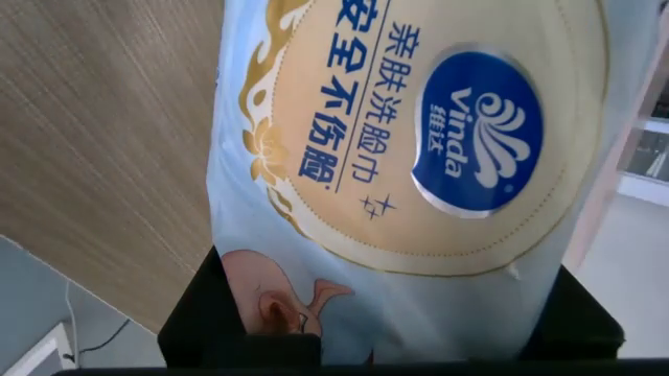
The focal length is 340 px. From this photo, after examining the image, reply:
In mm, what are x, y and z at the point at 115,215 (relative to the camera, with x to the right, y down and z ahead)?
(-165, 21, 256)

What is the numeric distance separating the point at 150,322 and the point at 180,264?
5.3 cm

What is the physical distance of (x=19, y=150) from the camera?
0.207 m

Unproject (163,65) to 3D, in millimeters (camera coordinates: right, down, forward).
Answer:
(-127, -92, 254)

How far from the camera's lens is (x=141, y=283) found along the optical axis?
0.282m

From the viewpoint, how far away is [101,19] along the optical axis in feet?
0.716

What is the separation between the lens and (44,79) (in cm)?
20.9

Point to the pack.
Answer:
(418, 167)

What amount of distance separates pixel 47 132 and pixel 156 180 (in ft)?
0.251

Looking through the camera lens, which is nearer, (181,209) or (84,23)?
(84,23)

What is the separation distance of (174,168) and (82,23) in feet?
0.379

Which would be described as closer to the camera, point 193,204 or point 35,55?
point 35,55

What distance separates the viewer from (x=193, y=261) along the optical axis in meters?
0.317

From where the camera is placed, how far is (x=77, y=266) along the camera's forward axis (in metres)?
0.241

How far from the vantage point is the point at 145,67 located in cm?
24.6

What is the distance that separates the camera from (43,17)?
0.653 feet

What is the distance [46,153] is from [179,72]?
0.342ft
